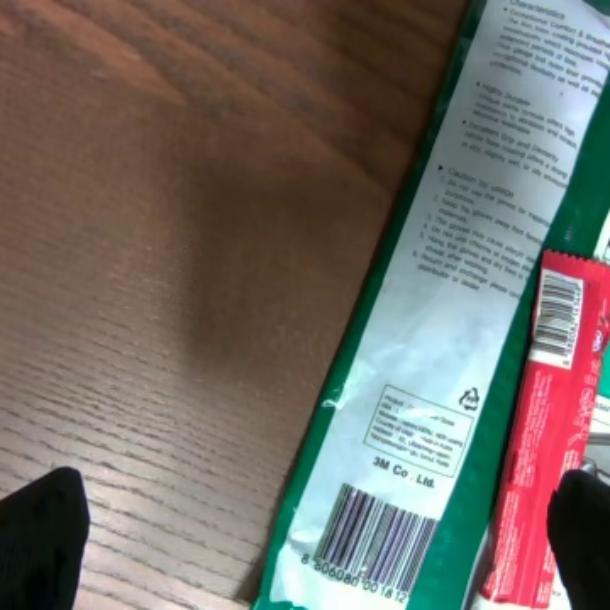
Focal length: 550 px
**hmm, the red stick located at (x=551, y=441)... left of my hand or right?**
right

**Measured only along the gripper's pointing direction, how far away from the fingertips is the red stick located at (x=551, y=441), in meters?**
0.080

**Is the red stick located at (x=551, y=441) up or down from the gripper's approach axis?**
down

